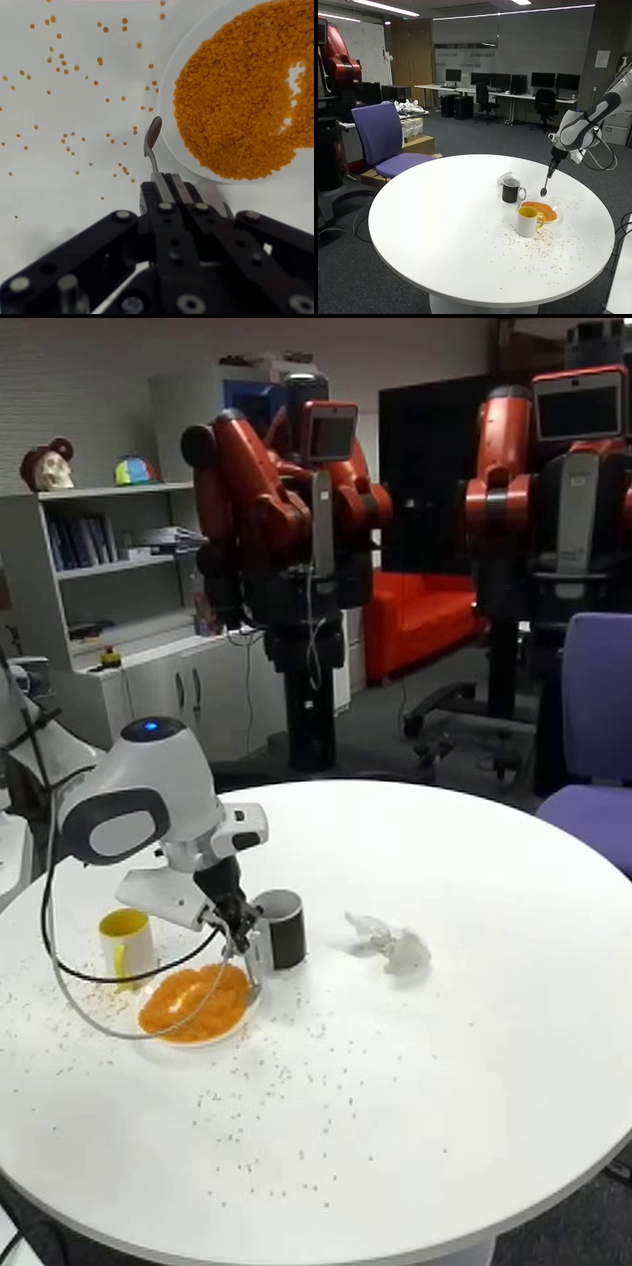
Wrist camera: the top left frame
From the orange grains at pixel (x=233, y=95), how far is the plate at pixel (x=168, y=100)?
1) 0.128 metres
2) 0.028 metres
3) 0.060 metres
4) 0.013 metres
3
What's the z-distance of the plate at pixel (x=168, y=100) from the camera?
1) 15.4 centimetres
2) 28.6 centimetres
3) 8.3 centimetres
2
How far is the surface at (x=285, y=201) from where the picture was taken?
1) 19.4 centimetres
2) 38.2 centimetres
2
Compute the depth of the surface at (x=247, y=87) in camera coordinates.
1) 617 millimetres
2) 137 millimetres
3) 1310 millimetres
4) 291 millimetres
4
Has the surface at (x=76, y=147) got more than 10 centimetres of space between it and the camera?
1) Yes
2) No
1
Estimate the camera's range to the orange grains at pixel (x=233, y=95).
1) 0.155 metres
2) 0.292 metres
2
